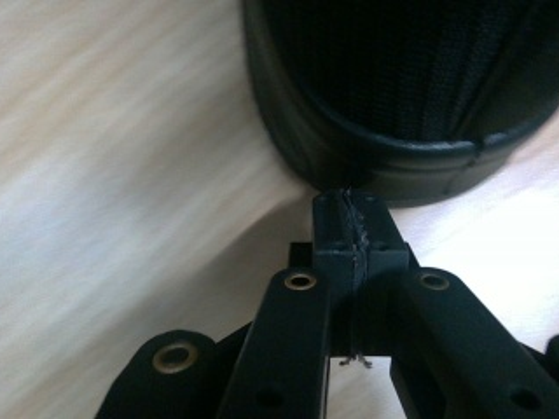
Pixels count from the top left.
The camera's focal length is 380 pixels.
more distant of the point at (23, 301) / the point at (346, 248): point at (23, 301)
depth reading for the point at (371, 325) (cm): 8
camera-to-point at (374, 203) distance (cm): 9
the point at (374, 203) → the point at (53, 330) length (cm): 10
the point at (189, 327) depth estimate (cm): 12
